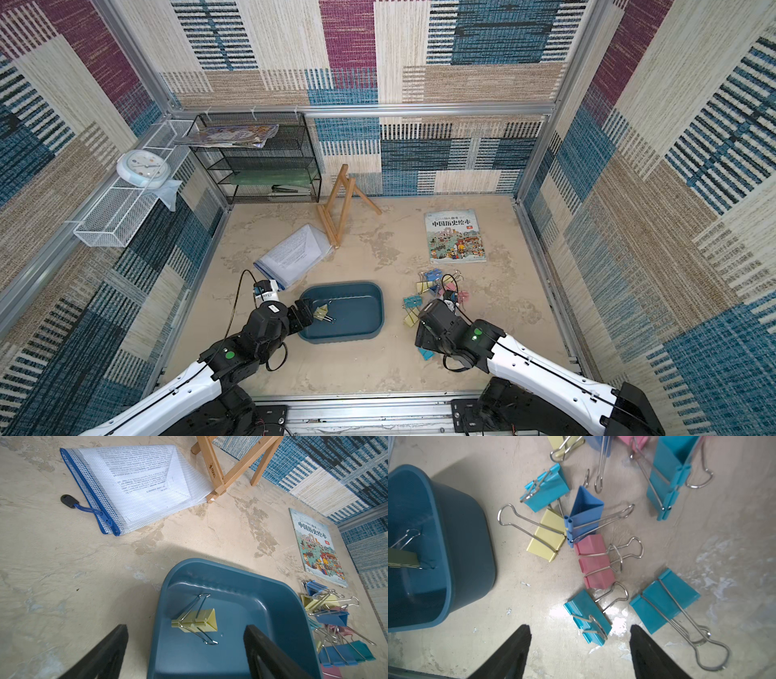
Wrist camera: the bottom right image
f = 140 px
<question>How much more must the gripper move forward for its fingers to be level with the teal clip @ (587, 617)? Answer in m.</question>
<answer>About 0.037 m</answer>
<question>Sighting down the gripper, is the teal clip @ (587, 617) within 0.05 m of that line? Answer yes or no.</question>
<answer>Yes</answer>
